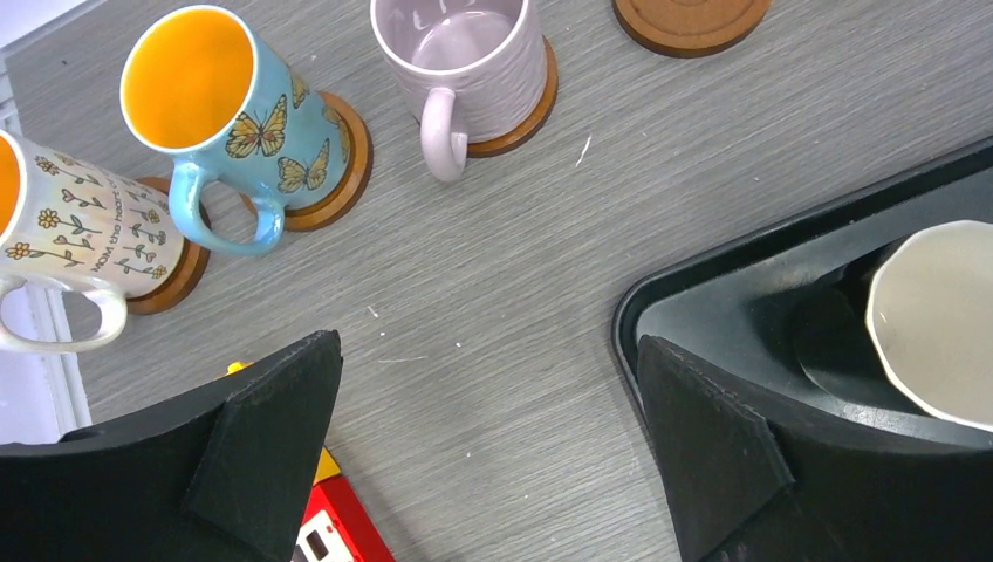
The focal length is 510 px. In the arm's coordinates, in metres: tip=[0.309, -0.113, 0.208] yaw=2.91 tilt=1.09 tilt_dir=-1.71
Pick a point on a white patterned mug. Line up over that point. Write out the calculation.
White patterned mug: at (91, 240)
Where the gripper would land: (542, 370)
Gap right in the image ~ -0.270 m
Gap up in the image ~ 0.078 m
Image right, in the arm's axes = (cos(yaw), sin(yaw)) = (cos(2.91), sin(2.91)) = (-0.973, 0.230)
Image up, in the arm's axes = (-sin(yaw), cos(yaw)) = (-0.230, -0.973)
Move = gap right * image right + gap up * image up = -0.270 * (-0.973, 0.230) + 0.078 * (-0.230, -0.973) = (0.245, -0.138) m
Target = tip + move = (0.309, -0.113) + (0.245, -0.138) = (0.554, -0.251) m
Length of the move = sqrt(0.245**2 + (-0.138)**2) = 0.281 m
Lined up before the move (within 0.02 m)? 0.281 >= 0.02, so no
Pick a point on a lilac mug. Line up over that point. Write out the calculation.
Lilac mug: at (464, 46)
Where the gripper would land: (542, 370)
Gap right in the image ~ -0.050 m
Gap up in the image ~ 0.233 m
Image right, in the arm's axes = (cos(yaw), sin(yaw)) = (cos(2.91), sin(2.91)) = (-0.973, 0.230)
Image up, in the arm's axes = (-sin(yaw), cos(yaw)) = (-0.230, -0.973)
Move = gap right * image right + gap up * image up = -0.050 * (-0.973, 0.230) + 0.233 * (-0.230, -0.973) = (-0.005, -0.238) m
Target = tip + move = (0.309, -0.113) + (-0.005, -0.238) = (0.304, -0.351) m
Length of the move = sqrt((-0.005)**2 + (-0.238)**2) = 0.238 m
Lined up before the move (within 0.02 m)? 0.238 >= 0.02, so no
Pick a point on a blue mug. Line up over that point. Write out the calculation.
Blue mug: at (221, 108)
Where the gripper would land: (542, 370)
Gap right in the image ~ -0.201 m
Gap up in the image ~ 0.169 m
Image right, in the arm's axes = (cos(yaw), sin(yaw)) = (cos(2.91), sin(2.91)) = (-0.973, 0.230)
Image up, in the arm's axes = (-sin(yaw), cos(yaw)) = (-0.230, -0.973)
Move = gap right * image right + gap up * image up = -0.201 * (-0.973, 0.230) + 0.169 * (-0.230, -0.973) = (0.157, -0.211) m
Target = tip + move = (0.309, -0.113) + (0.157, -0.211) = (0.466, -0.324) m
Length of the move = sqrt(0.157**2 + (-0.211)**2) = 0.263 m
Lined up before the move (within 0.02 m)? 0.263 >= 0.02, so no
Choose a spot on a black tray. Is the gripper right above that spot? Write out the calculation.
Black tray: at (714, 303)
Where the gripper would land: (542, 370)
Gap right in the image ~ 0.111 m
Gap up in the image ~ 0.040 m
Image right, in the arm's axes = (cos(yaw), sin(yaw)) = (cos(2.91), sin(2.91)) = (-0.973, 0.230)
Image up, in the arm's axes = (-sin(yaw), cos(yaw)) = (-0.230, -0.973)
Move = gap right * image right + gap up * image up = 0.111 * (-0.973, 0.230) + 0.040 * (-0.230, -0.973) = (-0.117, -0.013) m
Target = tip + move = (0.309, -0.113) + (-0.117, -0.013) = (0.192, -0.126) m
Length of the move = sqrt((-0.117)**2 + (-0.013)**2) = 0.118 m
Lined up (within 0.02 m)? 0.118 >= 0.02, so no
